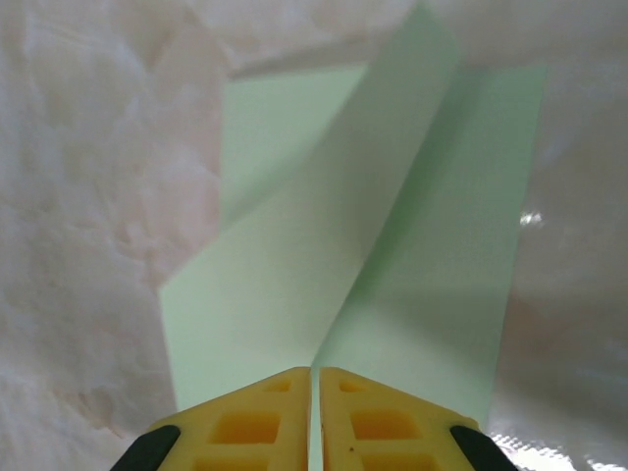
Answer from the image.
Is point 304,128 further back in the scene than point 81,84?
[a] Yes
[b] No
[b]

How far does point 355,269 lie from the point of view of this shot?
[a] 112mm
[b] 61mm
[a]

i need the depth for point 392,251
[a] 201mm
[b] 105mm
[b]

